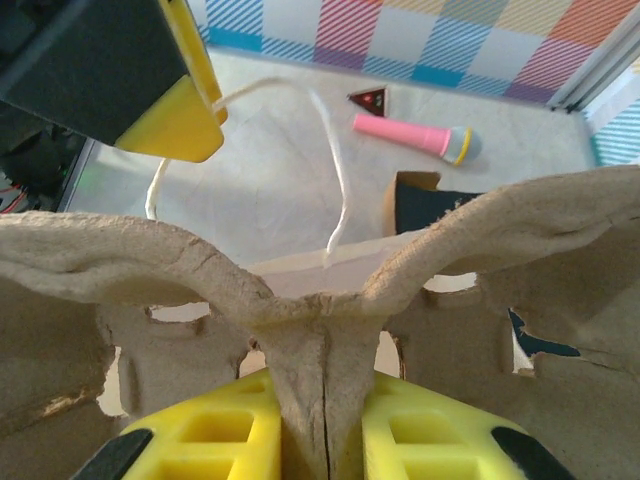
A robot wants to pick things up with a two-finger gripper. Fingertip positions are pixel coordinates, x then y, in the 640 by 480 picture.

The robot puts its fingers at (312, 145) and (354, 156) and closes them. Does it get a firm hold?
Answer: Yes

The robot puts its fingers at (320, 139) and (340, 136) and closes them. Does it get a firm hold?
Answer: Yes

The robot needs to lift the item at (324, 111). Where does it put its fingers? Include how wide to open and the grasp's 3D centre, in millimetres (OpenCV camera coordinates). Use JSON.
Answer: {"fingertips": [[321, 150], [345, 143]], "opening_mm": 36, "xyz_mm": [25, -130, 542]}

